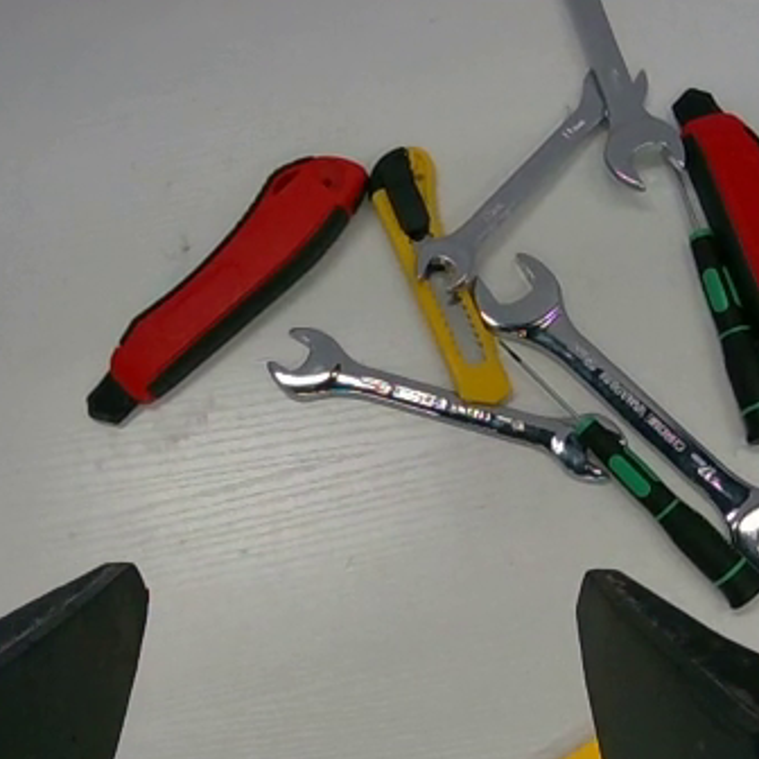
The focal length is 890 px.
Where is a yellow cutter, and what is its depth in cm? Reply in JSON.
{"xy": [403, 184], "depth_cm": 39.2}
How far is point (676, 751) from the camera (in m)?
0.100
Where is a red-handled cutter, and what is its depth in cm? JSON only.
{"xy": [306, 202], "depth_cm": 38.4}
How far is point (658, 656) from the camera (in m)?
0.106
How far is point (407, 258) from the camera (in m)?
0.390
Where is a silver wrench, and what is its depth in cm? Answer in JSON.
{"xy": [326, 376], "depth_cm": 38.4}
